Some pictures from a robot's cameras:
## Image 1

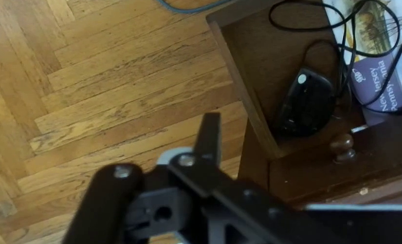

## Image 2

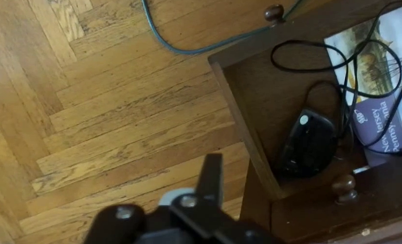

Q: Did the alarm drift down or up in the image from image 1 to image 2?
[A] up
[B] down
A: B
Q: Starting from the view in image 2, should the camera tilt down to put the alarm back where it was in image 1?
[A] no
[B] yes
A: B
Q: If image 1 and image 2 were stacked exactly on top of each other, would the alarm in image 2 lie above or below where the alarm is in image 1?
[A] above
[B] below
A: B
